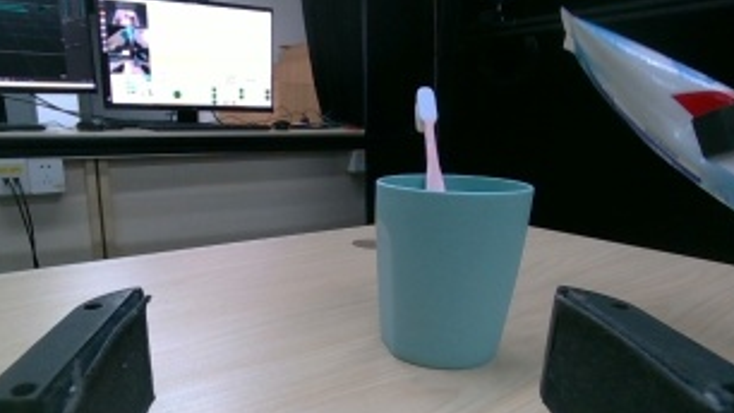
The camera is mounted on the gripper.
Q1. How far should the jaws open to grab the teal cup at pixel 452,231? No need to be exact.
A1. 0.08 metres

